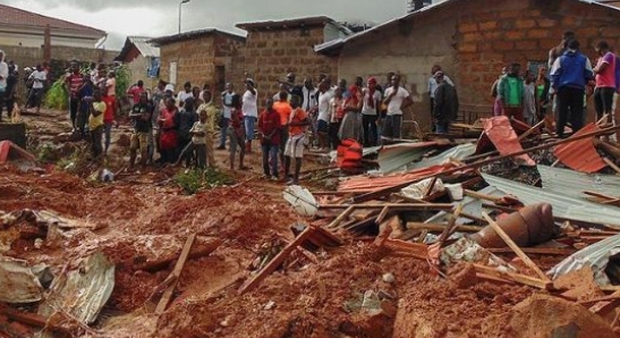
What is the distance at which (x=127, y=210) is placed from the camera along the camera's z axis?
910cm

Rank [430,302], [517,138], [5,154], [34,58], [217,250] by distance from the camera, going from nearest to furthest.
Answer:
1. [430,302]
2. [217,250]
3. [517,138]
4. [5,154]
5. [34,58]

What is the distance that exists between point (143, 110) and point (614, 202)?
889 centimetres

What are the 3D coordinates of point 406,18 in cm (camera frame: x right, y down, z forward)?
(212, -330, 1523)

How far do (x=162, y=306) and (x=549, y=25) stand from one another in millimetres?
10905

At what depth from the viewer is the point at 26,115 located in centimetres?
1888

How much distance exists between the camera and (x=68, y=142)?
578 inches

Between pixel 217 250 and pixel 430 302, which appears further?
pixel 217 250

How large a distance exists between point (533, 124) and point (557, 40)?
2.24 m

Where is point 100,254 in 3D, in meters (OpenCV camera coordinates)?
(-1.95, 0.79, 6.24)

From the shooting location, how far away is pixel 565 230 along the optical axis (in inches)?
263

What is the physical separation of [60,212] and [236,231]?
2.56m

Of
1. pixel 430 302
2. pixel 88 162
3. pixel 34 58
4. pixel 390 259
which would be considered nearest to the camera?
pixel 430 302

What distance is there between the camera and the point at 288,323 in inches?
176

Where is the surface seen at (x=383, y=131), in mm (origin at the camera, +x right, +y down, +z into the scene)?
(1462, -753, 13678)

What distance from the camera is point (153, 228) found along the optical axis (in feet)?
26.6

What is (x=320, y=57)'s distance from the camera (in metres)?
18.8

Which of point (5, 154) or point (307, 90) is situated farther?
point (307, 90)

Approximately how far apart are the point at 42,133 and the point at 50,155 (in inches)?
82.2

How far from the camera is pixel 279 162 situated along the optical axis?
1359 centimetres

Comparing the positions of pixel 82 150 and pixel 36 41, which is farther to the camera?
pixel 36 41

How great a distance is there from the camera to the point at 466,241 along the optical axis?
5.92 m

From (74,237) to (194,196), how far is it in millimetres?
2471
